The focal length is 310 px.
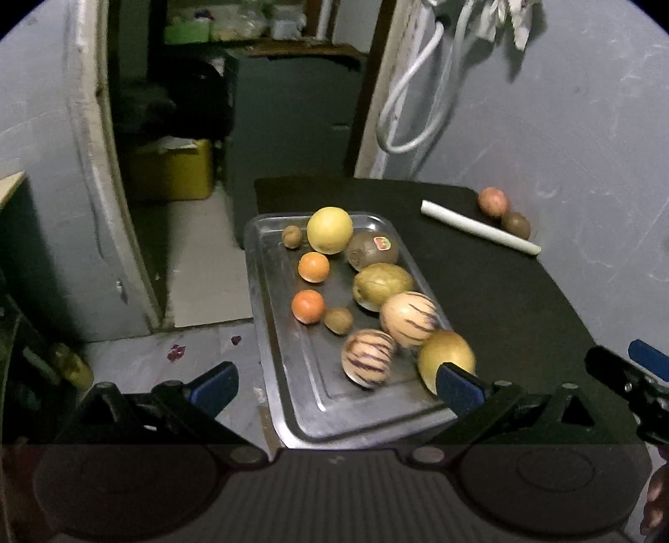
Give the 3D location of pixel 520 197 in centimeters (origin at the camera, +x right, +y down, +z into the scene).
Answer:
(36.4, -18.7, 53.4)

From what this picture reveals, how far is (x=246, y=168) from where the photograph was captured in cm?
111.3

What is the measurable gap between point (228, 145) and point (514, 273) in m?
1.130

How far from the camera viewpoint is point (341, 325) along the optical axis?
30.9 centimetres

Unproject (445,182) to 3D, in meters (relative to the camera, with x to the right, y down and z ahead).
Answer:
(0.275, -0.280, 0.746)

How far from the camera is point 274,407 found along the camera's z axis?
0.801 ft

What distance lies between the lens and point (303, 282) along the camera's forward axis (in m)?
0.363

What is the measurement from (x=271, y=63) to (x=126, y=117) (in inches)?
30.73

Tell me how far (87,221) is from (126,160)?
224mm

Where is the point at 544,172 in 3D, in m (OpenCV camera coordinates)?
(0.386, -0.223, 0.464)

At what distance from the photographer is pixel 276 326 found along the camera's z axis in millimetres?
313

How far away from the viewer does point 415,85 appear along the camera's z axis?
0.663 m

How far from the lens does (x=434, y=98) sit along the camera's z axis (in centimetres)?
68.3

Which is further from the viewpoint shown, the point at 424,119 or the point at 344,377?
the point at 424,119

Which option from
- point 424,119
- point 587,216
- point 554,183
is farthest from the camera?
point 424,119

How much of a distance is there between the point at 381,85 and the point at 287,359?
737mm

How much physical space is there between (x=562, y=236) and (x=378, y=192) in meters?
0.354

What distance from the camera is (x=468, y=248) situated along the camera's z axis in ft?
1.570

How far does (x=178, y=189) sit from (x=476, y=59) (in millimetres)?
1563

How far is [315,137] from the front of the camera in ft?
3.629

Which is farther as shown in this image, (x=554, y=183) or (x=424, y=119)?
(x=424, y=119)

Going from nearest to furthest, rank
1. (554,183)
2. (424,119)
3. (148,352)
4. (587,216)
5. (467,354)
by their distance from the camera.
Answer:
1. (467,354)
2. (587,216)
3. (554,183)
4. (424,119)
5. (148,352)

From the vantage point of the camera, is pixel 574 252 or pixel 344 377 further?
pixel 574 252
